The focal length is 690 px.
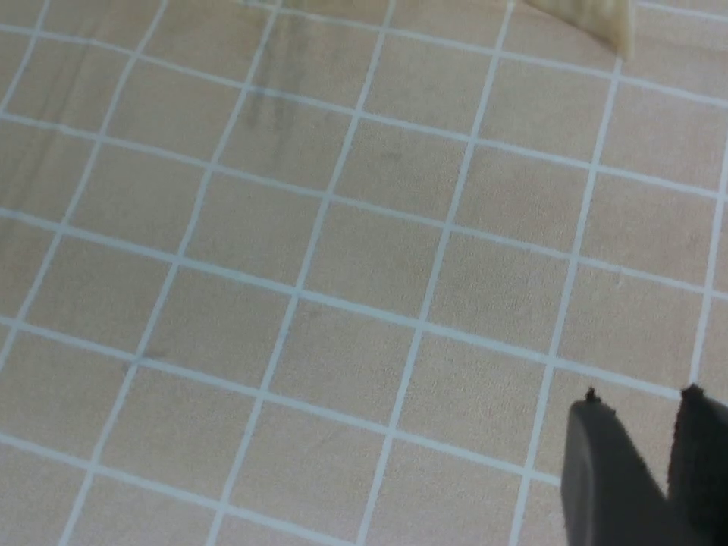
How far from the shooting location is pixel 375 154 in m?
0.279

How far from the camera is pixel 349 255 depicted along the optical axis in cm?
26.5

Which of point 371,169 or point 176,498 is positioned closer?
point 176,498

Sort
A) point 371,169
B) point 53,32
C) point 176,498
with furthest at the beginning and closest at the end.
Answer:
point 53,32 > point 371,169 > point 176,498

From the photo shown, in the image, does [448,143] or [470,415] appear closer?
[470,415]

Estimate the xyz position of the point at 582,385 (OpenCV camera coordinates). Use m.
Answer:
(0.077, 0.040, 0.243)

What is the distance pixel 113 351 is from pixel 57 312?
28 mm

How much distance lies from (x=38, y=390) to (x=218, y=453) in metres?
0.072

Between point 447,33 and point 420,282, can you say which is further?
point 447,33

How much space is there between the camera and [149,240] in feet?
0.895

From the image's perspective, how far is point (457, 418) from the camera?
9.52 inches

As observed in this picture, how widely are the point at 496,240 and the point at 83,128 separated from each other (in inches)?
6.97

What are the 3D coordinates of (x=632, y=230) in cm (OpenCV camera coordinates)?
(10.2, -1.6, 26.1)

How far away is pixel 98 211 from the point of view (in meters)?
0.278

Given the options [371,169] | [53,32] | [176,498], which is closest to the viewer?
[176,498]

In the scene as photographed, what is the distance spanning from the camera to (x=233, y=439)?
0.803 feet

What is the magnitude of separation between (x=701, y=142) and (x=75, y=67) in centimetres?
26.2

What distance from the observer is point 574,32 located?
11.48 inches

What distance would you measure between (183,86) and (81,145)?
4.9 cm

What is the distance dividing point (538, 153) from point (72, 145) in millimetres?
191

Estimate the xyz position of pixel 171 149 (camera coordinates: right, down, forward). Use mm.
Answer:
(-79, -51, 286)

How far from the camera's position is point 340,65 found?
0.964ft

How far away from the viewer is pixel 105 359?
0.258 m
